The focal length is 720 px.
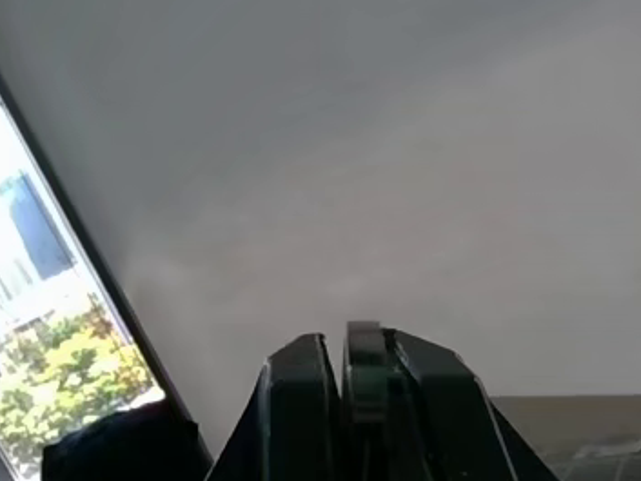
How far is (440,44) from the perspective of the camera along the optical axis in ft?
2.77

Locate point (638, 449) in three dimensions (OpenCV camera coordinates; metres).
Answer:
(0.226, 0.149, 0.519)

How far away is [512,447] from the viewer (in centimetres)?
7.0

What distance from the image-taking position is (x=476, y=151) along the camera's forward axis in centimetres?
87.2

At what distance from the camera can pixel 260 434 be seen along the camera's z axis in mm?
71

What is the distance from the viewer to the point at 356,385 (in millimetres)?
78

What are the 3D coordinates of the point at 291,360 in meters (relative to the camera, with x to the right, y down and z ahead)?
(-0.004, 0.014, 0.085)

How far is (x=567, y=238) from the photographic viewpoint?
0.85 meters

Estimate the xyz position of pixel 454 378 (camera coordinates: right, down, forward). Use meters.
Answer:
(0.014, 0.015, 0.079)

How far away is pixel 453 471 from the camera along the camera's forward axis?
6.5cm

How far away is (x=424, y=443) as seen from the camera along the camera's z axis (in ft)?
0.23

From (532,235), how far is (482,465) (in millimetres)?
839

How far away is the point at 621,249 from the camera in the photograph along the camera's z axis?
81.3 cm
